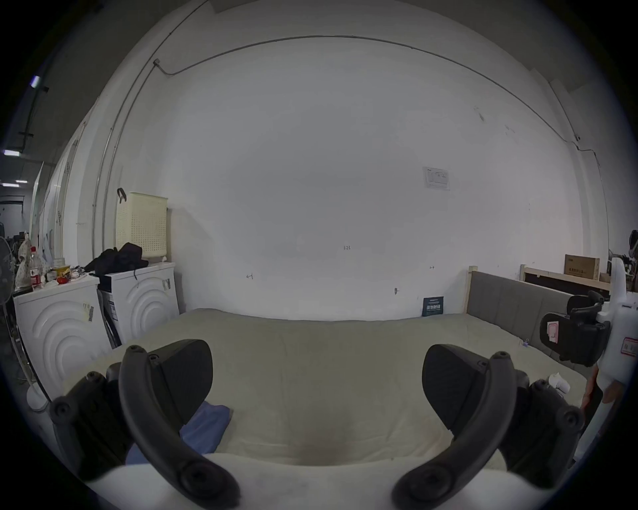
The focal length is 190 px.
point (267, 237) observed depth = 1173 millimeters.
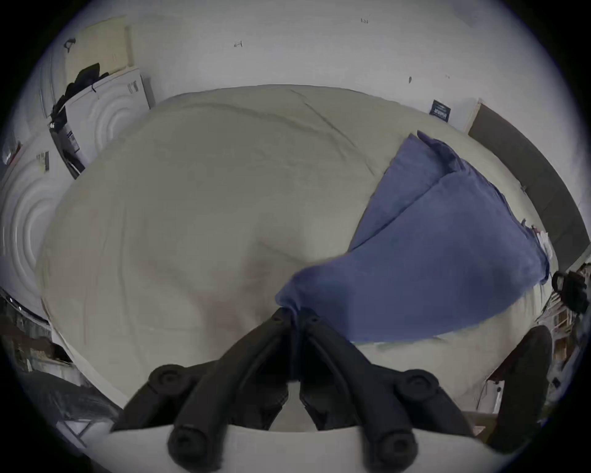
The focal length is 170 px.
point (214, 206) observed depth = 167 millimeters.
